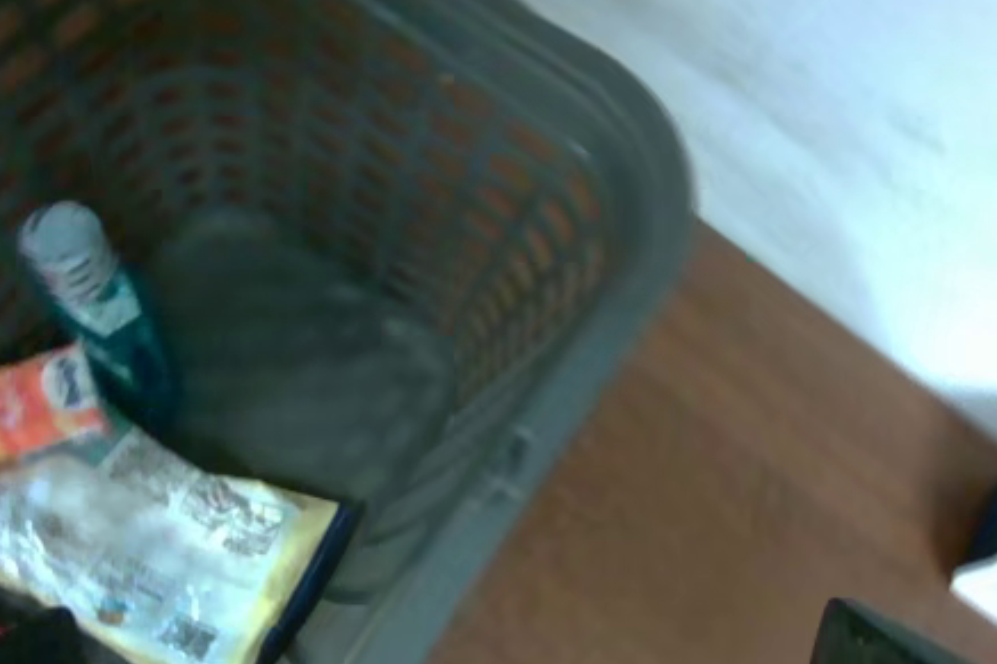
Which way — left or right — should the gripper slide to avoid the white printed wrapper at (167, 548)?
right
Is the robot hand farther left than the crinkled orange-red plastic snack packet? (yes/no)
no
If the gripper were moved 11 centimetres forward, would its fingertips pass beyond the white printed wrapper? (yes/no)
no
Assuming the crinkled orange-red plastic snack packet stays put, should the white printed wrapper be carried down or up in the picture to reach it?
up
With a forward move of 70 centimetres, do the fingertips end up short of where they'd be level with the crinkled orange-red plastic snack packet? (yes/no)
no
